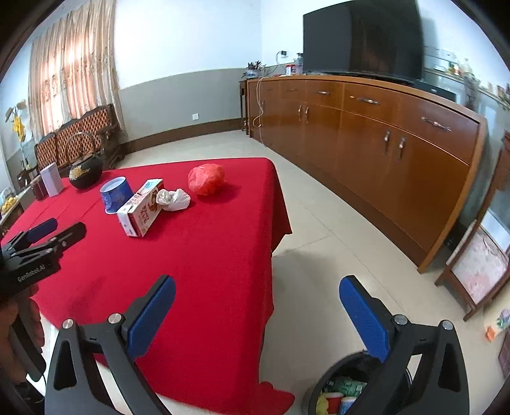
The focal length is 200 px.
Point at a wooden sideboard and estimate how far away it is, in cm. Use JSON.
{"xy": [399, 152], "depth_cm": 67.6}
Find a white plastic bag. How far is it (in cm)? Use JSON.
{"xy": [172, 200], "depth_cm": 31.6}
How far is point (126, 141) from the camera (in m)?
2.153
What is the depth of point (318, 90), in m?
1.012
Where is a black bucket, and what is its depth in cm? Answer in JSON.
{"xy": [360, 366], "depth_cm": 33.7}
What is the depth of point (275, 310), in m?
0.632
